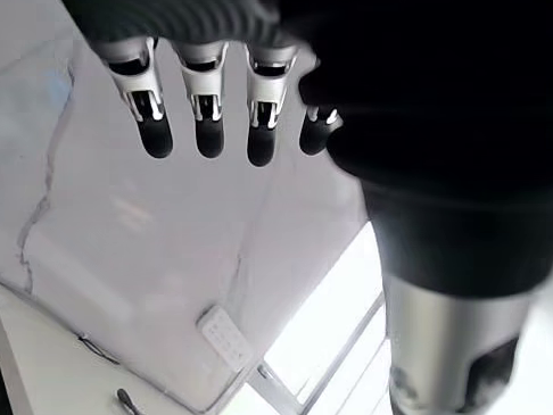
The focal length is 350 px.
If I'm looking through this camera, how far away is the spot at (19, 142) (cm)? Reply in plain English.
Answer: 49.3 cm from the camera.
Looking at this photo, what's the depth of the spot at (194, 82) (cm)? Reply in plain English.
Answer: It's about 15.6 cm away.
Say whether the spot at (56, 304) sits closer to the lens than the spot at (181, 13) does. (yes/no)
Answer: No.
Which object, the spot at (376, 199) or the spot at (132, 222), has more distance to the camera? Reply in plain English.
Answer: The spot at (132, 222) is further away.
